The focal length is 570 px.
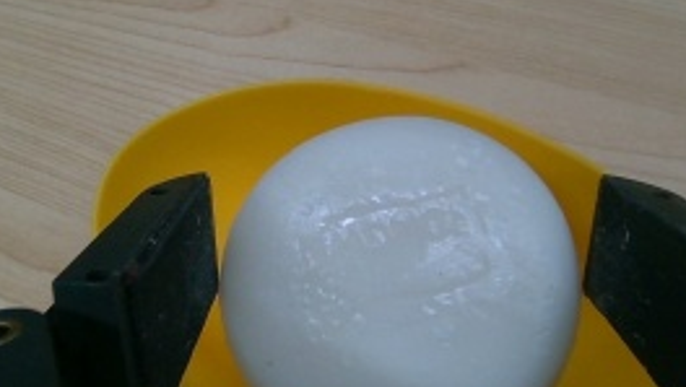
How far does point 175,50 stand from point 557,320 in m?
0.171

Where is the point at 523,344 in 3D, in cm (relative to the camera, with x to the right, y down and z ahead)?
(2.8, 2.3, 8.7)

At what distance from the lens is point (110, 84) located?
20.5 cm

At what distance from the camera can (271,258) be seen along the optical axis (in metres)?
0.083

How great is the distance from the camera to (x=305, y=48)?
20.1 centimetres

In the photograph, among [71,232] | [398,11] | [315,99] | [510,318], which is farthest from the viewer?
[398,11]

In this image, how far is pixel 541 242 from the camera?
78 millimetres

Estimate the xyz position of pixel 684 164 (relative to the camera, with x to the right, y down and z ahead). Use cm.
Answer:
(10.1, -0.8, 16.4)

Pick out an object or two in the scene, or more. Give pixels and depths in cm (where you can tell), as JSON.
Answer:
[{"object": "yellow bowl", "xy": [198, 157], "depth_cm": 12.8}, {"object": "white ball", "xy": [396, 281]}]

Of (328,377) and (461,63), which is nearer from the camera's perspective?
(328,377)

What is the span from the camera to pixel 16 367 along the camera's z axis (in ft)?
0.190

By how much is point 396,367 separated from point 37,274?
13.4 centimetres

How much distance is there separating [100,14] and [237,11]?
0.183ft

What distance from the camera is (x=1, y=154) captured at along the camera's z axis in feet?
0.645

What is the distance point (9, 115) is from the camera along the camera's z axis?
0.669 feet

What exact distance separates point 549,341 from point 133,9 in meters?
0.198

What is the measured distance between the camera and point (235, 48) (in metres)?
0.205
